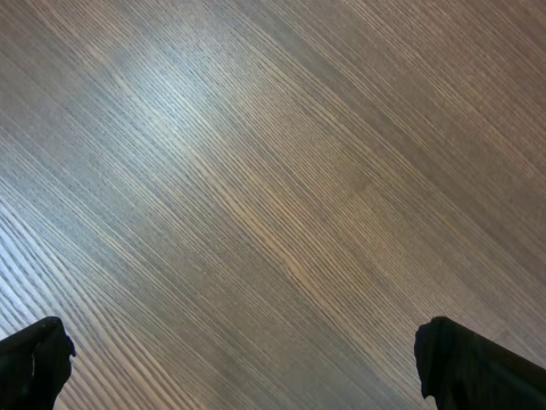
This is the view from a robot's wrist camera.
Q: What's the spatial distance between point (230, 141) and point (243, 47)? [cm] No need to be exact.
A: 8
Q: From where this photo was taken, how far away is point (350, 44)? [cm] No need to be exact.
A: 30
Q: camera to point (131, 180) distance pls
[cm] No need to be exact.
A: 29
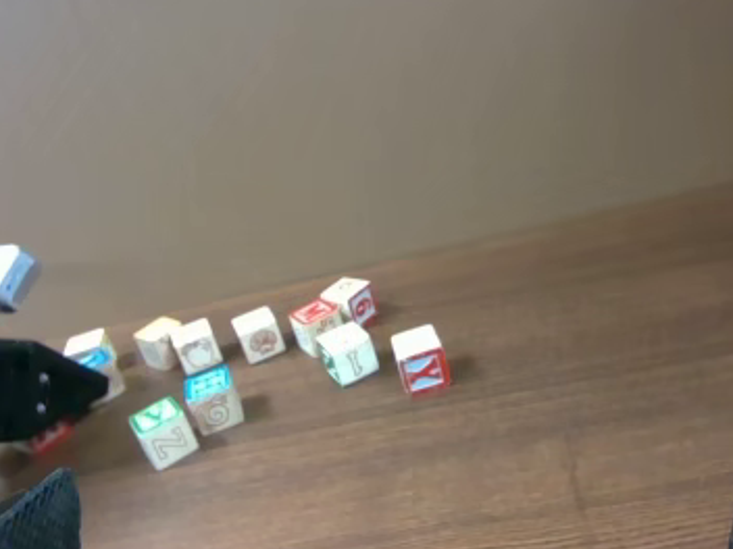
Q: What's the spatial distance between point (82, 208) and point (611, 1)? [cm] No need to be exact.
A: 50
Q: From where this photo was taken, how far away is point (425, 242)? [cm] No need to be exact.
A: 64
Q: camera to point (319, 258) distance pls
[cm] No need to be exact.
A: 65
